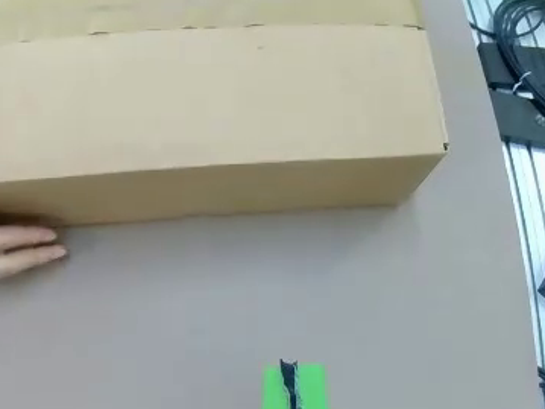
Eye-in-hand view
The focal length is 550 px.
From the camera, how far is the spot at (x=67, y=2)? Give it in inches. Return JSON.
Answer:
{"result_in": 14.1}
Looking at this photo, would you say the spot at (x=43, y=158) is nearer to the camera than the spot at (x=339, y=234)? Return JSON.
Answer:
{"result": true}
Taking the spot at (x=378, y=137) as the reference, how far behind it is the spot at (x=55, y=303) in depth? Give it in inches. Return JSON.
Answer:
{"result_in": 2.2}
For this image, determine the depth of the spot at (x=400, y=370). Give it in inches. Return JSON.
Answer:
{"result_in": 15.4}
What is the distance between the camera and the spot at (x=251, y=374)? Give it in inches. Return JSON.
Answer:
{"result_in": 15.1}
